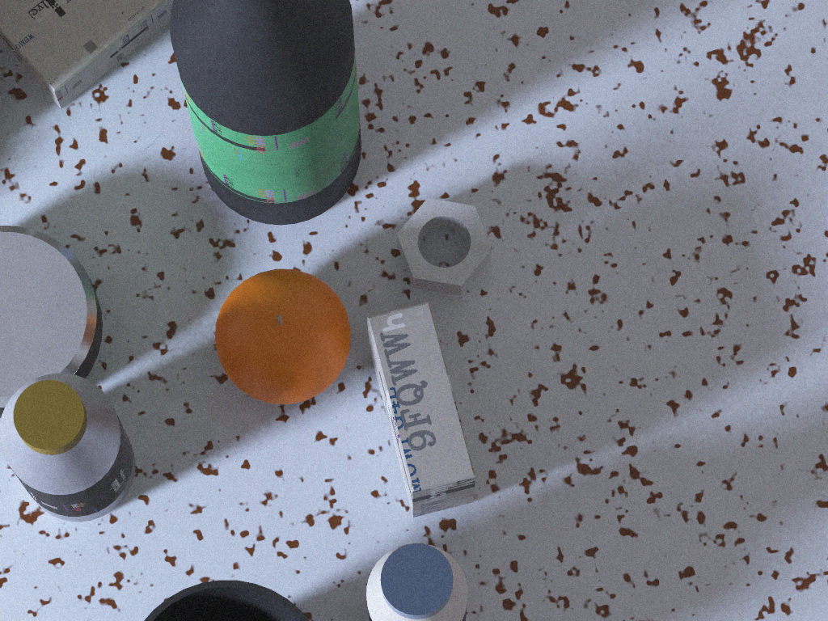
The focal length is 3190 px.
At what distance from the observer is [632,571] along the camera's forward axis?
4.774ft

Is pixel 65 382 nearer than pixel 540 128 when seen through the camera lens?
Yes

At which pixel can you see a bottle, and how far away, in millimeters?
[416,586], 1314 millimeters

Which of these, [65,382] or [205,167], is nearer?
[65,382]

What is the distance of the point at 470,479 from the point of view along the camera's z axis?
4.594 feet

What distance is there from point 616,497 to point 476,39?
0.752 ft

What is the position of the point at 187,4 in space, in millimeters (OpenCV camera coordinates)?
(-93, -125, 1300)

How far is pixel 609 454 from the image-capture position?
146.7 centimetres

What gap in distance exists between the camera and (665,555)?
57.35 inches

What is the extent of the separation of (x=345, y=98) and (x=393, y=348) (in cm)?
11.8

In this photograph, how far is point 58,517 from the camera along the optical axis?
145.7 centimetres

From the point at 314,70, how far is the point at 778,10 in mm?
304

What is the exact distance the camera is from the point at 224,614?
4.599 ft

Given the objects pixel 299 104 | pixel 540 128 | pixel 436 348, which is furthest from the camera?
pixel 540 128

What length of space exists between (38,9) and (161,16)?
0.058 meters

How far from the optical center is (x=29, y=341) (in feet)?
4.738

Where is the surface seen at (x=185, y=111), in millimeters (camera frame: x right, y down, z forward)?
(-108, -94, 1505)

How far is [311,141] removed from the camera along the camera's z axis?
1.372m
